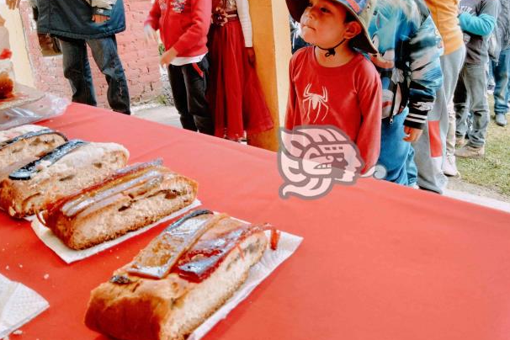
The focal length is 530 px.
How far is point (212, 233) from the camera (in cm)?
132.9
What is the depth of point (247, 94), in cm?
343.8
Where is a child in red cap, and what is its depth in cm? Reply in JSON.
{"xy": [183, 24], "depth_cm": 307.0}
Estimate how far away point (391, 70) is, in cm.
207.9
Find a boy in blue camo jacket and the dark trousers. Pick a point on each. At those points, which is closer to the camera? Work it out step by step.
Boy in blue camo jacket: pixel (398, 44), depth: about 206.2 cm
Dark trousers: pixel (104, 65), depth: about 312.8 cm
Compare the depths: 206.2 < 312.8
Closer to the camera: boy in blue camo jacket
